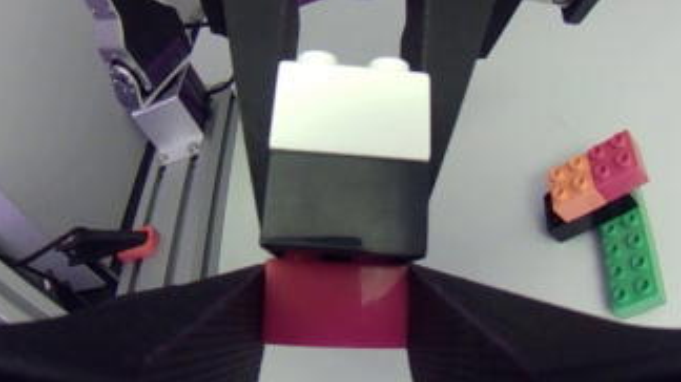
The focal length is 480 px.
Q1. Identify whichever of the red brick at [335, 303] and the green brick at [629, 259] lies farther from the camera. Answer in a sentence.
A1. The green brick is the more distant one.

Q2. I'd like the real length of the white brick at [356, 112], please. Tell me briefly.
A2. 0.03 metres.

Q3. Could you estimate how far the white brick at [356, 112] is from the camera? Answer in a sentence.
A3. Its depth is about 0.09 metres.

